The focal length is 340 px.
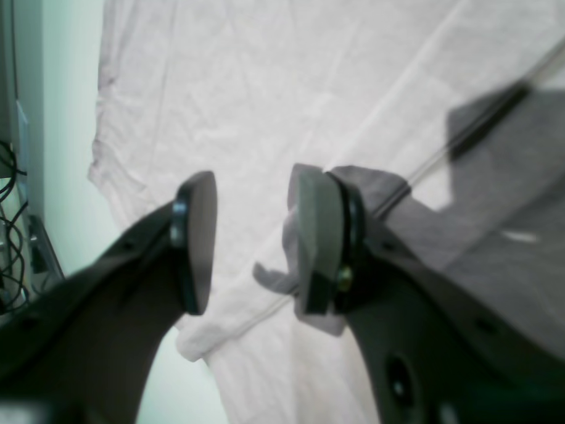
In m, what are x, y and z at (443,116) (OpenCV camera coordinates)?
(0.052, -0.031, 0.113)

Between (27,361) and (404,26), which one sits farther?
(404,26)

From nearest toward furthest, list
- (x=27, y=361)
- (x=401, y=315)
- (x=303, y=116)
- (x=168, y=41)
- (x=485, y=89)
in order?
(x=27, y=361) → (x=401, y=315) → (x=485, y=89) → (x=303, y=116) → (x=168, y=41)

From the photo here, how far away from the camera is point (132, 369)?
0.077 metres

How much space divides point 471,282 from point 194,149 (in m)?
0.170

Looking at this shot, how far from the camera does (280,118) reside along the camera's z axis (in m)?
0.162

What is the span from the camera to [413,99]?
0.118 m

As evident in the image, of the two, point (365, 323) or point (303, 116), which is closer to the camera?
point (365, 323)

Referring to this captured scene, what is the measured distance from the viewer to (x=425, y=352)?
0.217ft

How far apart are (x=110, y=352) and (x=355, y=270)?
0.059 meters

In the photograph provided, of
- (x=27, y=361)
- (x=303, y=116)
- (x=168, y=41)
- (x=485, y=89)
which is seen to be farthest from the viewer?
(x=168, y=41)

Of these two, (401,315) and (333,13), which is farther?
(333,13)

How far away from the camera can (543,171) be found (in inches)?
3.84

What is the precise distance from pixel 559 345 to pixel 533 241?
31 mm

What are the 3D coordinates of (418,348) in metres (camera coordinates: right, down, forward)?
(0.027, 0.028, 0.069)

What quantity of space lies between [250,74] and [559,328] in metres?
0.159

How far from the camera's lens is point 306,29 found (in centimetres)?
14.4

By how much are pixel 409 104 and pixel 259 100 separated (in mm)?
77

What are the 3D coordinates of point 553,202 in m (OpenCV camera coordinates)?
(0.076, -0.003, 0.097)

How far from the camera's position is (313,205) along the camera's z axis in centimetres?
9.2

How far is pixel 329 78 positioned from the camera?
0.140m

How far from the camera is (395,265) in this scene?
3.05 inches

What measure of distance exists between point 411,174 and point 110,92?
275mm
